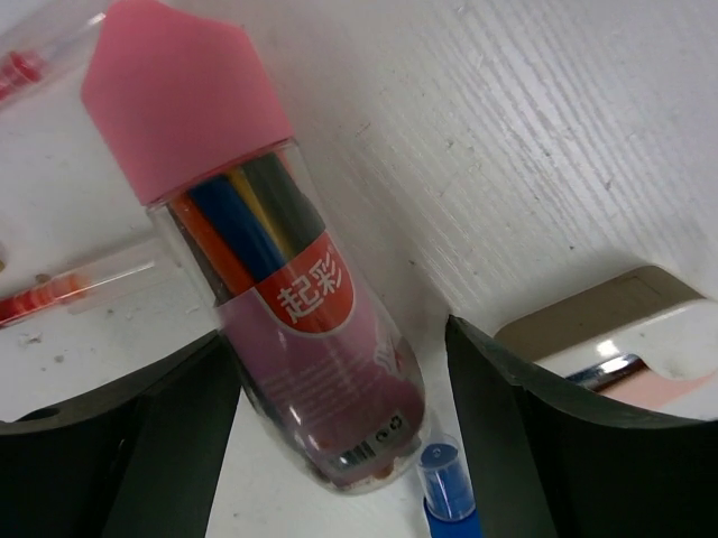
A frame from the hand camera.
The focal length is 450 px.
How far does the surface at x=524, y=355 lie from the point of view of this shot in centimetres?
Answer:
13.3
what is distance of the surface at x=425, y=232 to the camera
Report lengths in centimetres.
Answer:
13.9
What's the distance to the surface at x=543, y=289 from the camera position in centimetres?
Answer:
14.5
The surface at x=144, y=258 to the surface at x=425, y=232, how far in centimetres?
Answer:
9.3
Compare the depth of the surface at x=414, y=98 and the surface at x=569, y=419; which is closer to the camera?
Answer:
surface at x=569, y=419
please estimate depth for the surface at x=144, y=258
Report lengths in centimetres.
Answer:
14.6
depth of the surface at x=278, y=259
Report lengths in centimetres.
Answer:
10.0
